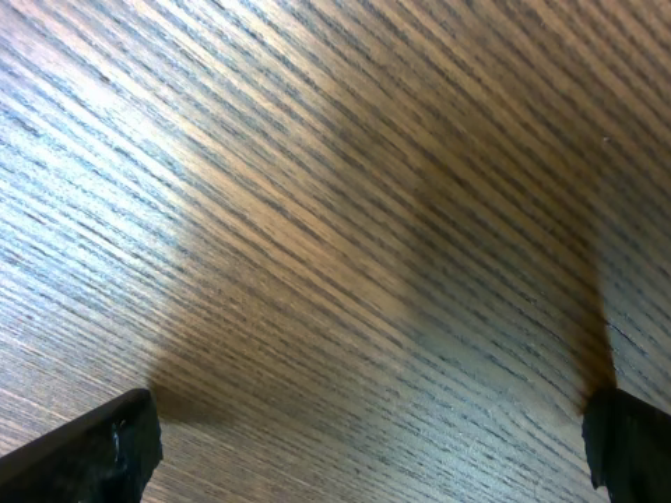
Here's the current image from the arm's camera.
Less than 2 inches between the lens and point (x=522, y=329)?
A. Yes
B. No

B

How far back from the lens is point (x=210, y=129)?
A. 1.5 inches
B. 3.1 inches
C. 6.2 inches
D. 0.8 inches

B

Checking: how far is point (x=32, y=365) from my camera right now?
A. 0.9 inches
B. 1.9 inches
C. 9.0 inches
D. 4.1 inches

D

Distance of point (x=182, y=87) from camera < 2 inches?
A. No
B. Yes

A

